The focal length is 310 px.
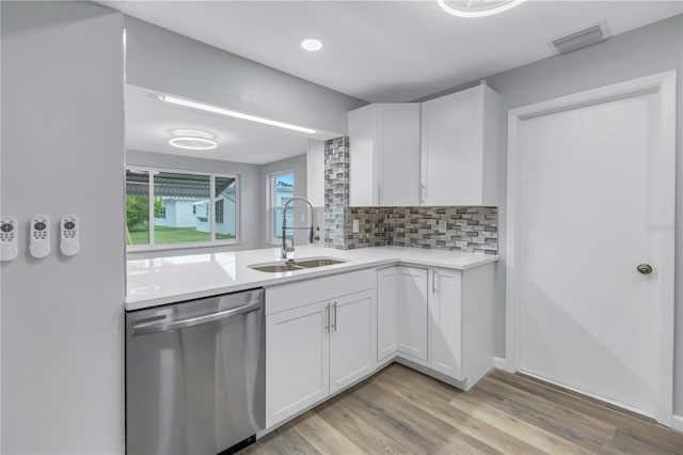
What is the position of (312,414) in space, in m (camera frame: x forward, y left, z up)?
(2.03, 0.19, -1.21)

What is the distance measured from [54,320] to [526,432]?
2.45 m

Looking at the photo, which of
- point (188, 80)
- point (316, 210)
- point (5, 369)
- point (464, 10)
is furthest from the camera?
point (316, 210)

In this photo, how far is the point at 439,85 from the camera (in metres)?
2.85

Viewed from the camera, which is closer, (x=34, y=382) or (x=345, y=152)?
(x=34, y=382)

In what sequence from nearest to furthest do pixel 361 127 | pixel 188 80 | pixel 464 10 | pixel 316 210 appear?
1. pixel 464 10
2. pixel 188 80
3. pixel 361 127
4. pixel 316 210

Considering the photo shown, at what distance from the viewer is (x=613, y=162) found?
2109 mm

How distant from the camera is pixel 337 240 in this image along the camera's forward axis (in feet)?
10.5

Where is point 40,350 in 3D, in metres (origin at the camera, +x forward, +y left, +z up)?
(1.19, 1.14, -0.47)

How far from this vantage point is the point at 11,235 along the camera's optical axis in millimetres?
1143

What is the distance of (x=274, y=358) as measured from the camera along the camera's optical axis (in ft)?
5.90

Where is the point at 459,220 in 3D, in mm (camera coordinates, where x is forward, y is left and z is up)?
(2910, -1091, 64)

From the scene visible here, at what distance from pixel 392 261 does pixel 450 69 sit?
5.27 ft

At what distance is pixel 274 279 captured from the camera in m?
1.78

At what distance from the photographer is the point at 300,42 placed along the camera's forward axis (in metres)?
2.08

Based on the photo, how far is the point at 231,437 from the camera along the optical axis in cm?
165

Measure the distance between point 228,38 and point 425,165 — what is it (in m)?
1.79

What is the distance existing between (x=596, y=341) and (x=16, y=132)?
335 cm

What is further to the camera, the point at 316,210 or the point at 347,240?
the point at 316,210

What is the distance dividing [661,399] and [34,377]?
10.6ft

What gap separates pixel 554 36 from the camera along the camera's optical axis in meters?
2.05

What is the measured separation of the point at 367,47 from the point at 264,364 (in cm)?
213

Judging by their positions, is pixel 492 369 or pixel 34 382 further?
pixel 492 369
